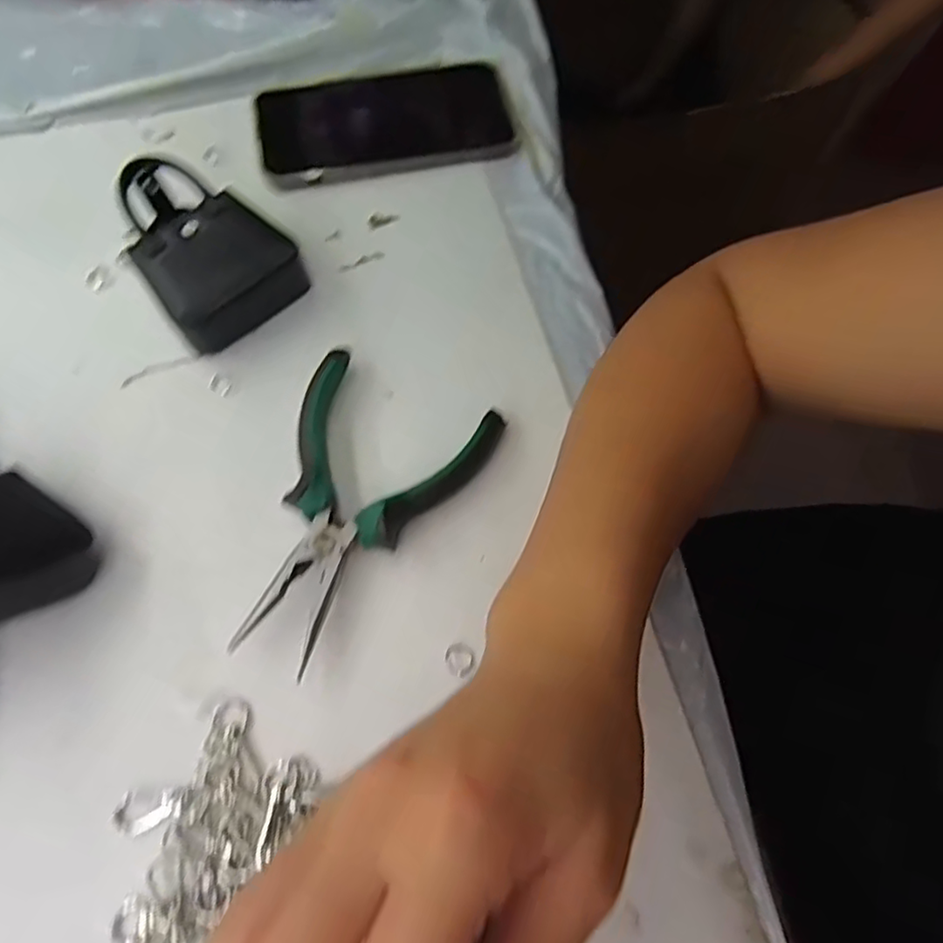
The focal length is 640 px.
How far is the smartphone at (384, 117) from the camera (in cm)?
40.8
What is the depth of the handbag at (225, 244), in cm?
34.8
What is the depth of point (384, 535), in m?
0.294
